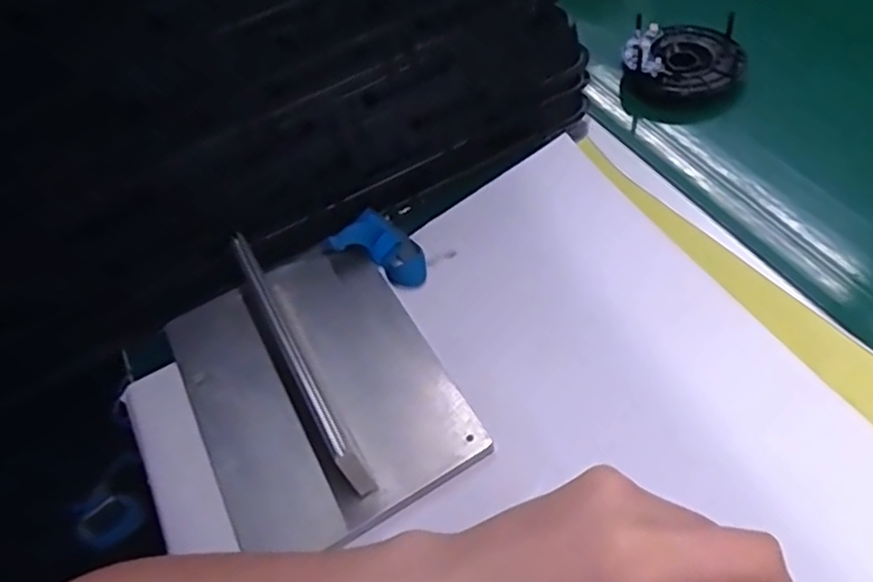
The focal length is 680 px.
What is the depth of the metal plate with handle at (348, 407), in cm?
39.5
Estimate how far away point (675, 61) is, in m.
0.565
